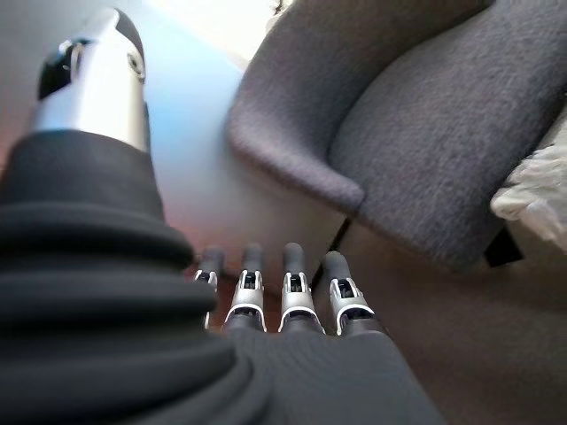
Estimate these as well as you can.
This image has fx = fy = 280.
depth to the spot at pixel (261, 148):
72.5 cm
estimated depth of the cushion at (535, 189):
35.8 cm
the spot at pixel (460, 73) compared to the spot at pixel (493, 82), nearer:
The spot at pixel (493, 82)
